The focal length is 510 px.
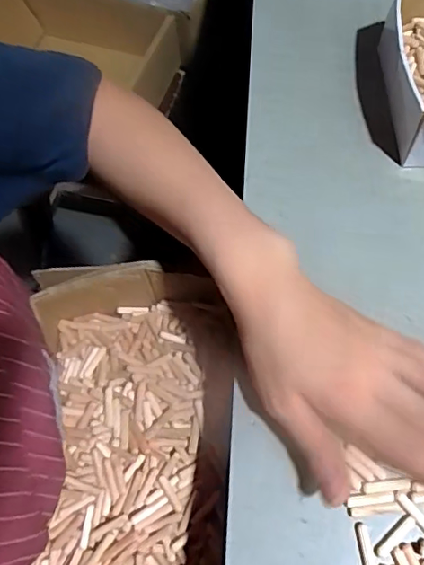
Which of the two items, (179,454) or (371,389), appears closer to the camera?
(371,389)

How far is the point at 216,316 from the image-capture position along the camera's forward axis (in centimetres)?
47.6

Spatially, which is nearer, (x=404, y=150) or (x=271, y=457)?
(x=271, y=457)

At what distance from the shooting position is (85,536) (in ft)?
1.34

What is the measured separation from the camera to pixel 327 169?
1.396ft

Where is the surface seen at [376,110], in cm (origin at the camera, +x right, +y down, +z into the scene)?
(15.1, -15.9, 43.6)

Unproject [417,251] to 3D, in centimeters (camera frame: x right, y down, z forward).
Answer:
(16.6, -2.5, 39.3)

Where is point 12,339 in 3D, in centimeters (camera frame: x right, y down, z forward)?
(-10.6, 2.9, 29.7)

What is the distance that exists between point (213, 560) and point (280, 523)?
3.99 inches

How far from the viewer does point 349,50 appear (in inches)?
18.79

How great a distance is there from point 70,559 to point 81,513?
0.096 feet

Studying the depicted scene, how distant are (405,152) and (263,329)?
0.21 m

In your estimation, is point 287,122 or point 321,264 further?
point 287,122

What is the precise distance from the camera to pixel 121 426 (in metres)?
0.43

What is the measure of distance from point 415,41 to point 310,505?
1.336ft

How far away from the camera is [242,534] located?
0.33 meters

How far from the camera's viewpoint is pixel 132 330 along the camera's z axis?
487 millimetres

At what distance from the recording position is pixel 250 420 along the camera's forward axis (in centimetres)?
34.7

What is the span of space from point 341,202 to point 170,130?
153mm

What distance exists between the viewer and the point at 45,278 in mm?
458

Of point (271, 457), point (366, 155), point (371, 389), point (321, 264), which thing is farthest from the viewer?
point (366, 155)

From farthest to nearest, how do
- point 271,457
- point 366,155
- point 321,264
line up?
point 366,155 → point 321,264 → point 271,457

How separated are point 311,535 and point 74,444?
0.20m
